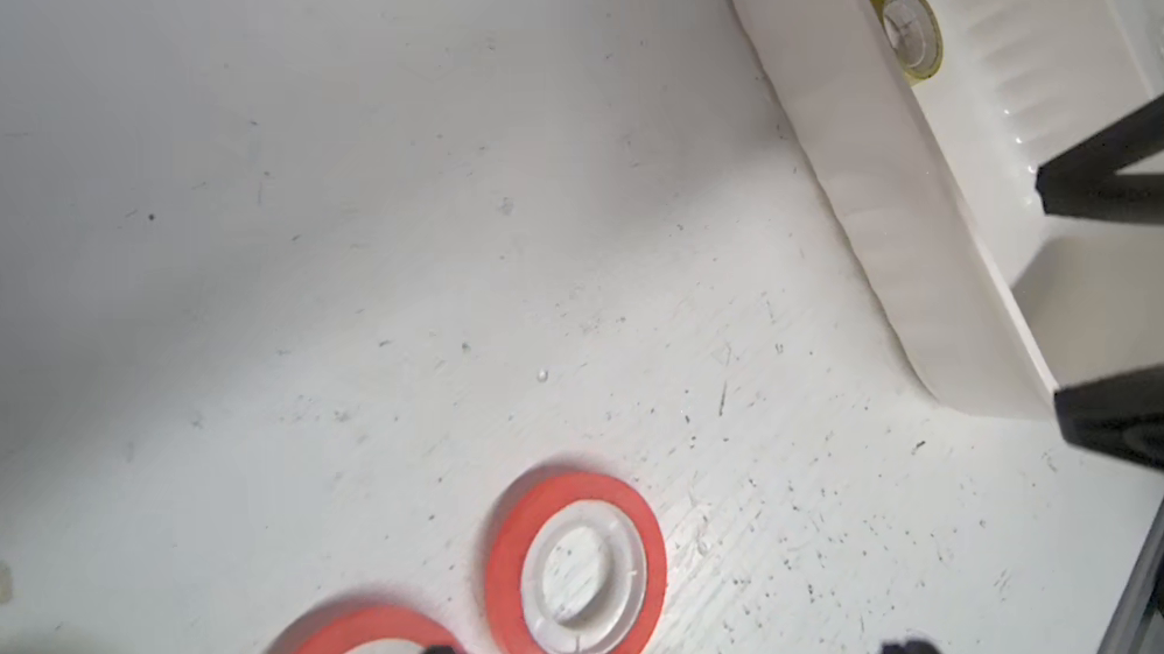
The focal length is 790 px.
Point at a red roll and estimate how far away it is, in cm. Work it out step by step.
Position in the image: (582, 648)
Endpoints: (485, 581), (665, 581)
Apparent size = 665 − 485 = 180 px
Real size ≈ 5.3 cm
Distance from the camera = focal length × real size / apparent size = 790 × 5.3 / 180 = 23.3 cm
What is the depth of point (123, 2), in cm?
19.6
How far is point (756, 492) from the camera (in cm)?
27.2
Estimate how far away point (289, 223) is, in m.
0.206
